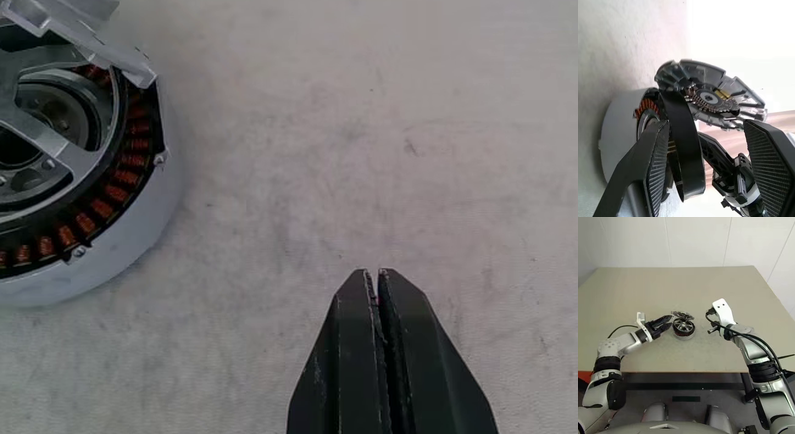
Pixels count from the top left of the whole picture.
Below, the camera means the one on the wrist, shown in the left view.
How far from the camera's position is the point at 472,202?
0.545 feet

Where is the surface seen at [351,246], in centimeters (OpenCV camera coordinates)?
(2.1, 1.0, 15.9)

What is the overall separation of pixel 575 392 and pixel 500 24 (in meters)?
0.148

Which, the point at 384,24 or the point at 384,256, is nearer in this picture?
the point at 384,256

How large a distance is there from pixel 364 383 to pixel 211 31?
0.546 feet

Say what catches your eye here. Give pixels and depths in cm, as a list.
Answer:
- motor housing (49, 229): 13.7 cm

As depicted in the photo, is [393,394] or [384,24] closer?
[393,394]

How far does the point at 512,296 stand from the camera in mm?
152

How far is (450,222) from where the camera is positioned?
0.163 meters

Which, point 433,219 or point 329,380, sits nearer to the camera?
point 329,380

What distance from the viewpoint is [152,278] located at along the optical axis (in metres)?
0.151

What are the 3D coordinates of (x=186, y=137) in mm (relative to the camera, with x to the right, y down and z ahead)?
(-37, -29, 176)

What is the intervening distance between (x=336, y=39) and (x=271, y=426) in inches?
5.74

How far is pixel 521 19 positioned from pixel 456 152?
77mm

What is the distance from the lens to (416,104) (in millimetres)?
183

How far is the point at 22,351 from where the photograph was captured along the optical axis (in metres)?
0.142

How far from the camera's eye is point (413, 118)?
18.0 centimetres

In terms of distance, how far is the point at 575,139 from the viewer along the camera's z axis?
0.579 ft
